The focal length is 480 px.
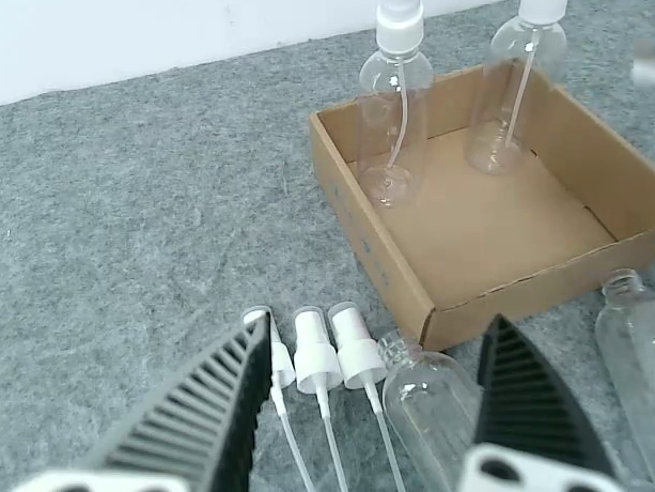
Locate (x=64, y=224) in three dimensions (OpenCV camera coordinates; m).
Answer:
(-0.196, -0.016, 0.360)

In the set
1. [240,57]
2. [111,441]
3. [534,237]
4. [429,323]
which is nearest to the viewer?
[111,441]

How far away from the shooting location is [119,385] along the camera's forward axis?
29.0 centimetres

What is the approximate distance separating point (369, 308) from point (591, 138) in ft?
0.627

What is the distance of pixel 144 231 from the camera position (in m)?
0.352

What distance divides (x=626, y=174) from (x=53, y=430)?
380 mm

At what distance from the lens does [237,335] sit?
0.114m

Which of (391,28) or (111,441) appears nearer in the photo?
(111,441)

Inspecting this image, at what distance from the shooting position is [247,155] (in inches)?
15.48

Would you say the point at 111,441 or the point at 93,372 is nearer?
the point at 111,441

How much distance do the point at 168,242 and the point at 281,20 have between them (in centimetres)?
27.8

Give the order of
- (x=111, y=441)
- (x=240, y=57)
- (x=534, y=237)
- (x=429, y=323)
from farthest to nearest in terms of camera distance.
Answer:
(x=240, y=57) > (x=534, y=237) > (x=429, y=323) > (x=111, y=441)

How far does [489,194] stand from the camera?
0.359 meters

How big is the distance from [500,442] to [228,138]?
0.365 m

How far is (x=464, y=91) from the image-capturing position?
36.8 centimetres

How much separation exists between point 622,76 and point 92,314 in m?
0.482

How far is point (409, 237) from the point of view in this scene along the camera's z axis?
0.340 metres

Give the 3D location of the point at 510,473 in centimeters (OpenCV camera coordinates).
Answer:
(2.8, 3.5, 7.4)

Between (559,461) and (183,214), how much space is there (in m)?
0.322

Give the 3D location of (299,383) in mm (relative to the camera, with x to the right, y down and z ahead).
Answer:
(-15, 75, 264)

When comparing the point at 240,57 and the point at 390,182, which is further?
the point at 240,57

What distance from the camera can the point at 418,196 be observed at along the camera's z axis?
0.360m

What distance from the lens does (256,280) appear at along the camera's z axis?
32.3 cm
